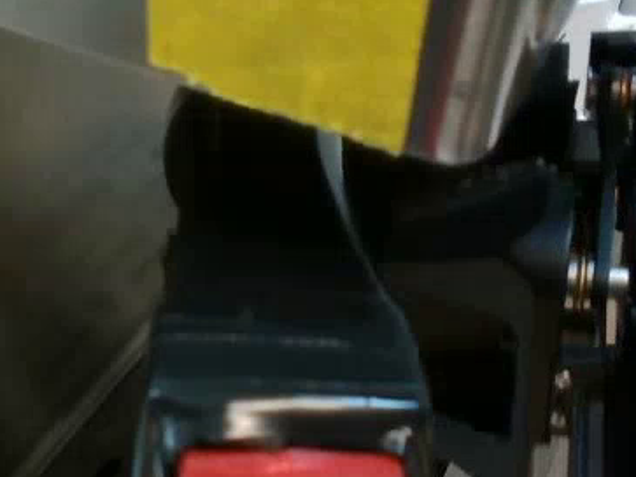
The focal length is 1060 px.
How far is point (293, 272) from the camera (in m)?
0.10
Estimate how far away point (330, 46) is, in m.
0.08
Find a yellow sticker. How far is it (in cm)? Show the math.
Position in the image: (289, 2)
Edges: (149, 25), (424, 25)
Size in pixels = 424 − 149 = 275 px
True size ≈ 2.1 cm
Distance = focal length × true size / size in pixels = 1060 × 2.1 / 275 = 8.1 cm
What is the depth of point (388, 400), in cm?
8.8
